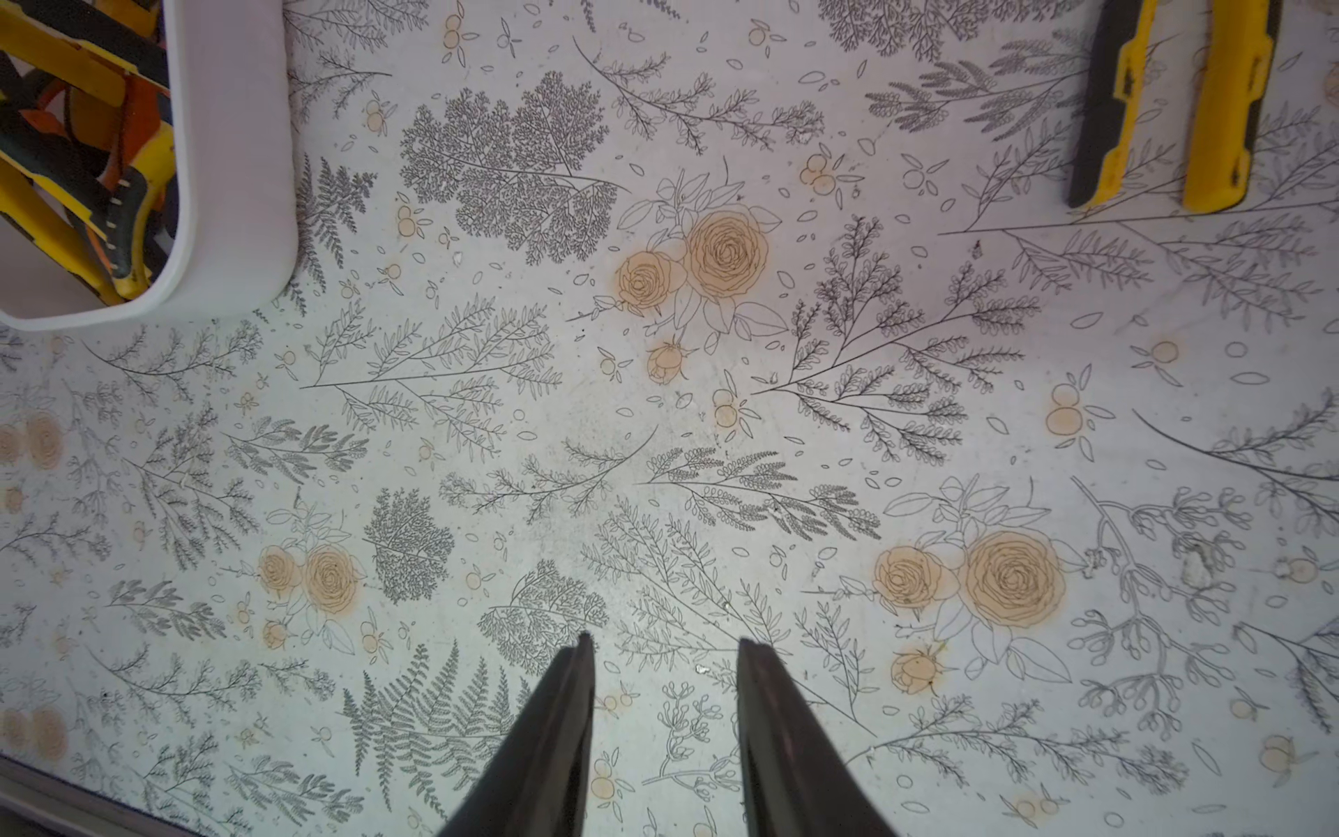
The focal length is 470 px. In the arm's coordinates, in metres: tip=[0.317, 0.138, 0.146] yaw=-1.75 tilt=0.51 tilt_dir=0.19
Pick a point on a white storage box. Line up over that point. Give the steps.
White storage box: pixel (234, 251)
Going straight down, the gripper lands at: (718, 524)
Gap right in the image ≈ -0.257 m
Gap up in the image ≈ 0.130 m
Image right, in the arm's axes = (cos(yaw), sin(yaw)) = (cos(-1.75), sin(-1.75)) = (-0.178, -0.984)
Image up, in the arm's axes = (-sin(yaw), cos(yaw)) = (0.984, -0.178)
Move = gap right × image right + gap up × image up = -0.257 × (-0.178, -0.984) + 0.130 × (0.984, -0.178) = (0.174, 0.230) m
Goal = tip + move = (0.317, 0.138) + (0.174, 0.230) = (0.491, 0.368) m
Length of the move = √(0.174² + 0.230²) = 0.288 m
Lined up to begin with (within 0.02 m)? 0.288 ≥ 0.02, so no
